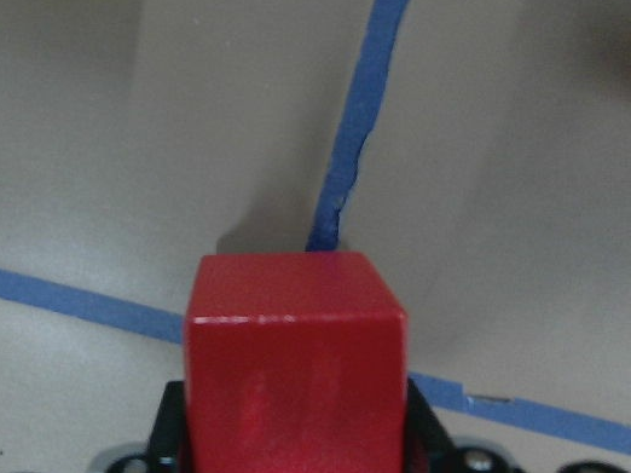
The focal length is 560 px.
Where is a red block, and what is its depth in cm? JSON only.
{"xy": [296, 334], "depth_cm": 12.5}
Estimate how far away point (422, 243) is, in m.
0.169
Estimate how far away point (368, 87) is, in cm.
16.1
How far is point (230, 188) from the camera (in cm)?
17.0
